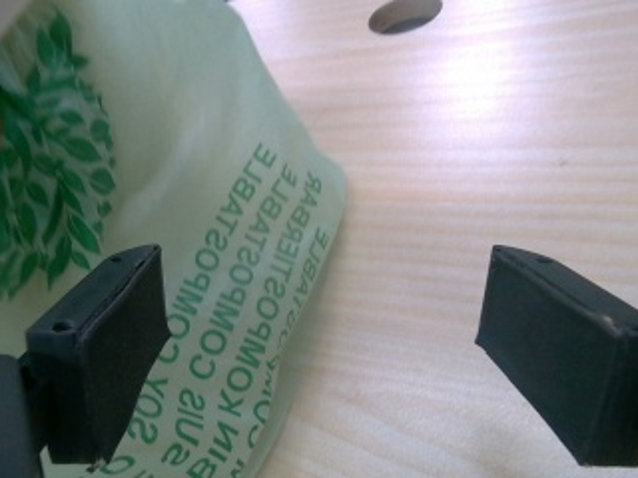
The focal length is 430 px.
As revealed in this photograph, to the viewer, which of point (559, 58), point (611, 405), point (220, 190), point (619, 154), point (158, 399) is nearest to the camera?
point (611, 405)

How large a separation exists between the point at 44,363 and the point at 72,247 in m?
0.036

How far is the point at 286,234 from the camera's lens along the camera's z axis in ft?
0.537

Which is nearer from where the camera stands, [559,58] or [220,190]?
[220,190]

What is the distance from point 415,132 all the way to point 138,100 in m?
0.152

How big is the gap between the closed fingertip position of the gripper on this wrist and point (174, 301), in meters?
0.049

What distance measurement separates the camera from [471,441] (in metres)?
0.141

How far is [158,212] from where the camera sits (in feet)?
0.415

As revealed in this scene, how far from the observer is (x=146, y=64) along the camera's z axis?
0.403 feet

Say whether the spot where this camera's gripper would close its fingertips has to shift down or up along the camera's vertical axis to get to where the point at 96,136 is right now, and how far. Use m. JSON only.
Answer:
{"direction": "up", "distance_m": 0.034}

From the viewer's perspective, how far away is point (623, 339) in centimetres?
6.7

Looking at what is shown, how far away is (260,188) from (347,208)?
0.217 feet

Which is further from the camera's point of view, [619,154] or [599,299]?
[619,154]

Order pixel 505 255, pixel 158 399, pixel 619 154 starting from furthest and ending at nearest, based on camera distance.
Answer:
pixel 619 154 → pixel 158 399 → pixel 505 255

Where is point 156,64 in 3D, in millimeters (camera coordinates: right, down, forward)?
(-49, -52, 126)

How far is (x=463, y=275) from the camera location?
0.175m

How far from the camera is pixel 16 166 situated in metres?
0.096

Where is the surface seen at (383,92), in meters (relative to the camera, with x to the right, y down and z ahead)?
(0.038, -0.086, 0.259)

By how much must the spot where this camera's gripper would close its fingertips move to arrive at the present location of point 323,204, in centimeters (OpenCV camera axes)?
(0.3, -2.1, 7.0)

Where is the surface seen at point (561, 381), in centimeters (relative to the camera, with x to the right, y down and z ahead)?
(4.2, 2.5, 7.8)

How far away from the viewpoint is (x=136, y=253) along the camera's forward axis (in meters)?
0.088

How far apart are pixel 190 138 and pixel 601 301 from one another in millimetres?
115

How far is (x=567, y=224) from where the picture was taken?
0.176m

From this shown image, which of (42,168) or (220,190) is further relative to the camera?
(220,190)

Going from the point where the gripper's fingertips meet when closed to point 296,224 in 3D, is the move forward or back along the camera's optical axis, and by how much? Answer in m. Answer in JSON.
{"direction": "forward", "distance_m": 0.055}

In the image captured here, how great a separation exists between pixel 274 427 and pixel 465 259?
9.9 cm

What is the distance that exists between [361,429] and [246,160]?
103 millimetres
